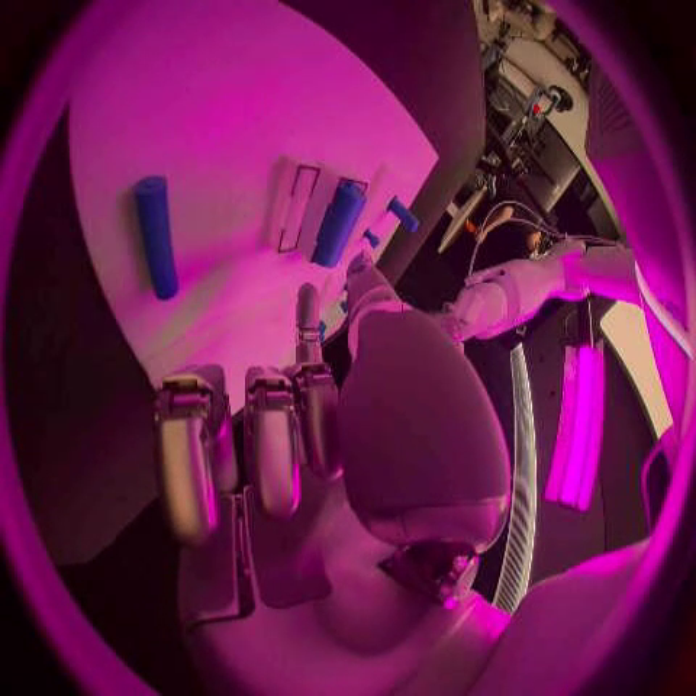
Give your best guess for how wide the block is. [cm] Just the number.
2.4
